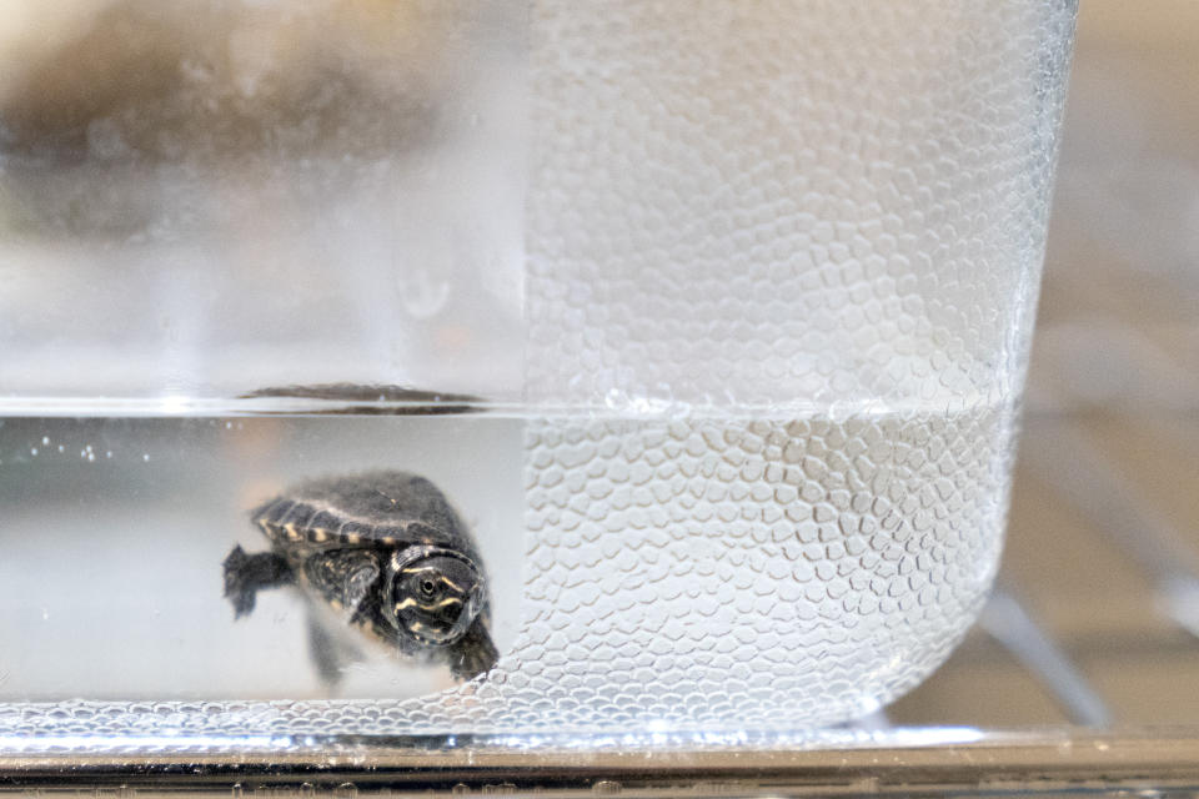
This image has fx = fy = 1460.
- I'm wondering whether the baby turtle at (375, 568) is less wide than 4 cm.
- yes
